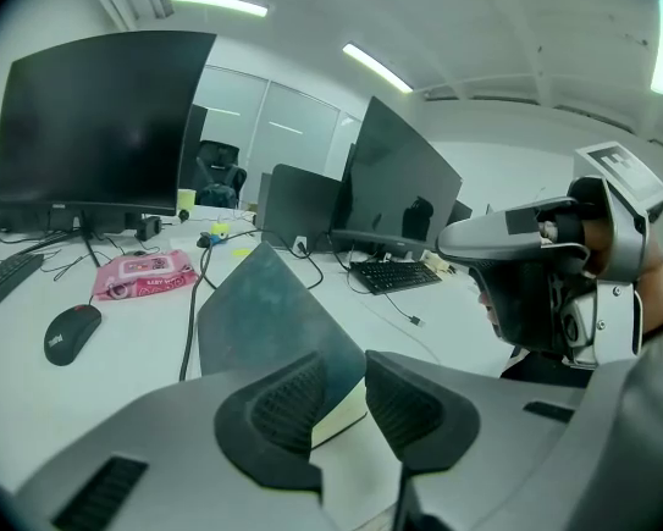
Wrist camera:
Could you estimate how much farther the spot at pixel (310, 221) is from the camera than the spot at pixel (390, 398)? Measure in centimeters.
48.8
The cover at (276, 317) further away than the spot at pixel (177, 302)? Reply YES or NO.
NO
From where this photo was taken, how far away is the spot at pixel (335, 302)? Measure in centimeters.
38.4
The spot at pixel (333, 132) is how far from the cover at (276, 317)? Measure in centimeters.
372.6
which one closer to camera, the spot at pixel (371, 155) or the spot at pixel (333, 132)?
spot at pixel (371, 155)
